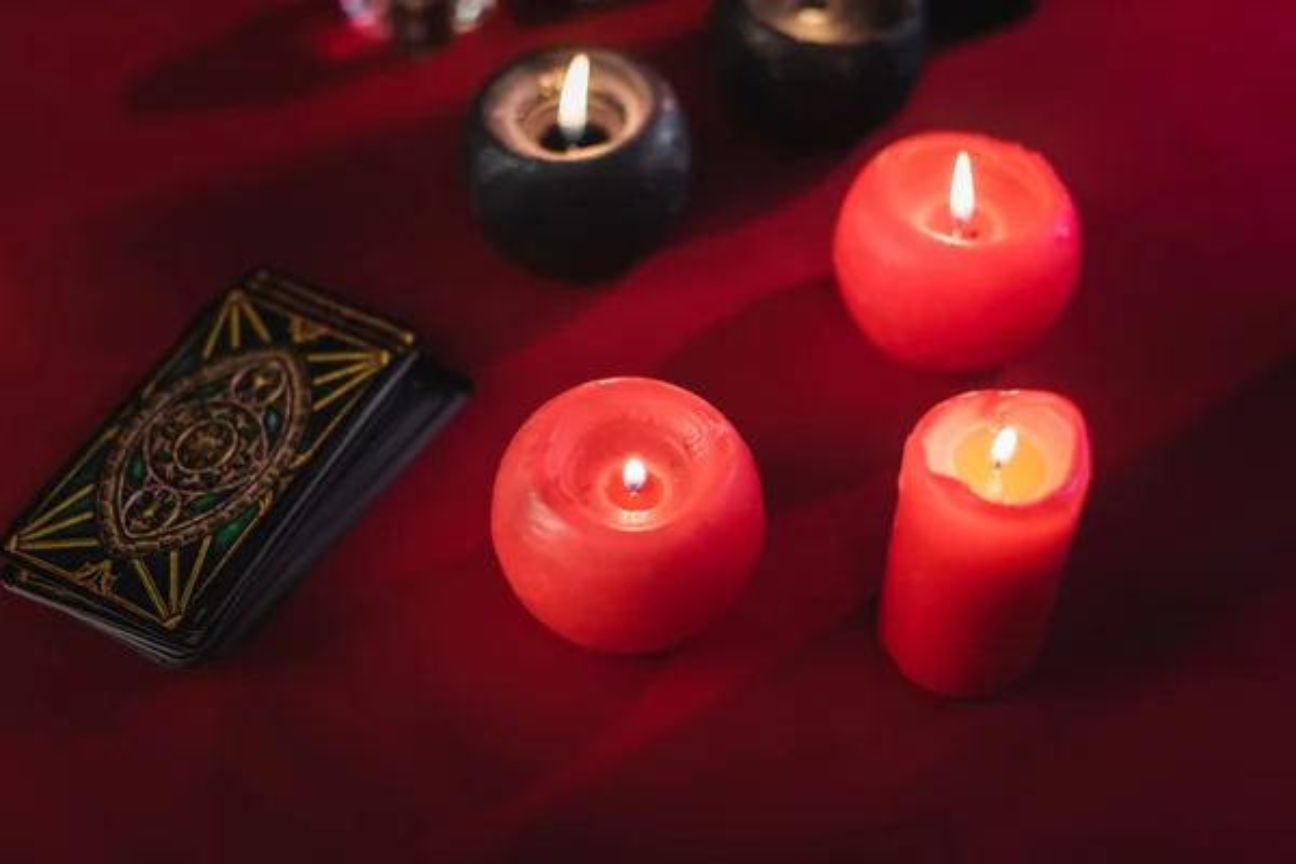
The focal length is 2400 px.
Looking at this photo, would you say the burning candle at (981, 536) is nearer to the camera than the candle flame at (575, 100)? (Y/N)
Y.
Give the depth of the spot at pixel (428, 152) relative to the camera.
Approximately 820 mm.
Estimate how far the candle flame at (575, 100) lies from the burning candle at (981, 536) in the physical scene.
Approximately 208 mm.
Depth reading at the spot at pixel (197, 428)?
Approximately 723 mm.
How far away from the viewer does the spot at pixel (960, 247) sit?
Approximately 712 mm.
